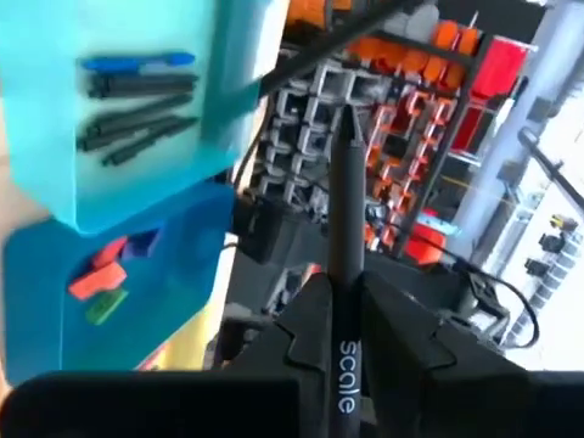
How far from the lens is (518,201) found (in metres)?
4.100

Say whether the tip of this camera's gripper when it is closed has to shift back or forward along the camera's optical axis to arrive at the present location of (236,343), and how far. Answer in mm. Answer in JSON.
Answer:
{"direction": "forward", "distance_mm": 107}

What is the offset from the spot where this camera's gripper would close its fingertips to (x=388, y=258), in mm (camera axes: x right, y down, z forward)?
(115, 34, 414)

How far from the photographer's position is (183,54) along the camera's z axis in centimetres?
40.1

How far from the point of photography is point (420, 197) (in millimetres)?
2046

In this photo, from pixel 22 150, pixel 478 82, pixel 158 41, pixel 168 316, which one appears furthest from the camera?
pixel 478 82

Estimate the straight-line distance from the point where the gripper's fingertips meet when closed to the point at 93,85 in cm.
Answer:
30.5

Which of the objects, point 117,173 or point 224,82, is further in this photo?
point 224,82

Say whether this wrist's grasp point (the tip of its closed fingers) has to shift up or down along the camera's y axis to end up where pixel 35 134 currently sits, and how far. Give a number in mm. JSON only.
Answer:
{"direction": "up", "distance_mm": 74}

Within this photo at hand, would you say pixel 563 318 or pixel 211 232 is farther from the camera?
pixel 563 318

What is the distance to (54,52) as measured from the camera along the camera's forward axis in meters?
0.227

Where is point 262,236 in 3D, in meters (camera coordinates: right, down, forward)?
(-0.039, 0.023, 0.519)

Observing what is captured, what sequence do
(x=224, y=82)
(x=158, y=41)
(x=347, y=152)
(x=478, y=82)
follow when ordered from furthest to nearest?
1. (x=478, y=82)
2. (x=224, y=82)
3. (x=158, y=41)
4. (x=347, y=152)

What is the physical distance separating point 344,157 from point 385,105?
7.046 feet

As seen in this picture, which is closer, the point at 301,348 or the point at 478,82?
the point at 301,348

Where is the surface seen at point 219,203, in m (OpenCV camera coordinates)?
(-0.090, -0.019, 0.497)

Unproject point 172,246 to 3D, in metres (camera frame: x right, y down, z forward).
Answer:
(-0.161, 0.037, 0.536)

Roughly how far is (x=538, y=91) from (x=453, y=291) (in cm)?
429.7

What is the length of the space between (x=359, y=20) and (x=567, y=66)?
14.787ft

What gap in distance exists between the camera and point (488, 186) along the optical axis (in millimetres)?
4171

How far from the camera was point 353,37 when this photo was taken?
39.4 cm

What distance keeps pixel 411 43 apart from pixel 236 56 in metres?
1.924

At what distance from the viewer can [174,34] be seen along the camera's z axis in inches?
15.13

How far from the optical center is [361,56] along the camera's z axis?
2.171 m

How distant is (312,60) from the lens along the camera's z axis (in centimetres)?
41.6

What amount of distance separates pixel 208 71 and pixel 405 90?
1866 millimetres

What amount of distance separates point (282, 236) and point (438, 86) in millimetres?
1952
